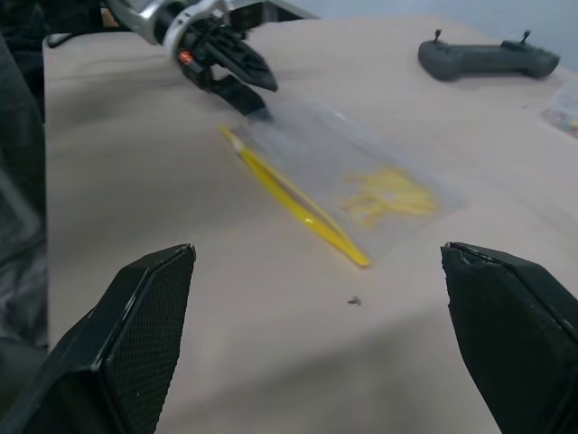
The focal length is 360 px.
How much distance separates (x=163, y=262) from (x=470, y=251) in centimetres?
7.5

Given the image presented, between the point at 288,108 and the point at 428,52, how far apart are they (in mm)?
279

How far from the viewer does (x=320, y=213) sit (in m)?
0.293

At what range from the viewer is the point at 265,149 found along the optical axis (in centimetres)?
35.4

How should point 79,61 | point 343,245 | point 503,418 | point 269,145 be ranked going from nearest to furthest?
1. point 503,418
2. point 343,245
3. point 269,145
4. point 79,61

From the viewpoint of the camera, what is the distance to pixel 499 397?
0.232ft

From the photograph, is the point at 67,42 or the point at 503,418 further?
the point at 67,42

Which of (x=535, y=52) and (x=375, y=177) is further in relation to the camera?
(x=535, y=52)

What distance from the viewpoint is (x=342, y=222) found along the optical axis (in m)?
0.287

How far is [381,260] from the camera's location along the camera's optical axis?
261mm

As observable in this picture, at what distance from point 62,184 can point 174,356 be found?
0.900 ft

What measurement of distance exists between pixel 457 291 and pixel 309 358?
0.126 meters

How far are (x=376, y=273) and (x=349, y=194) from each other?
8.6cm

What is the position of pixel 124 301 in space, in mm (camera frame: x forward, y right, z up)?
(66, -30, -16)

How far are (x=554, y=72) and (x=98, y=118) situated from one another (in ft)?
2.273

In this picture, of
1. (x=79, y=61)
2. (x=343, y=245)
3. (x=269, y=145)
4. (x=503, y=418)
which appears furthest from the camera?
(x=79, y=61)

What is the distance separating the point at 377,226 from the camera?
0.287m

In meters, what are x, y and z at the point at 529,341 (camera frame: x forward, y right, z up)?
(0.063, 0.044, -0.022)

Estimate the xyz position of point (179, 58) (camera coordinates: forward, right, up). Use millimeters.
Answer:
(365, -109, 164)

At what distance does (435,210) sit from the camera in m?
0.308

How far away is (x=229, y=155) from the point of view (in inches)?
13.53

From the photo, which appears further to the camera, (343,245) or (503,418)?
(343,245)

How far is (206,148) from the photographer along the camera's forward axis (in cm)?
34.9
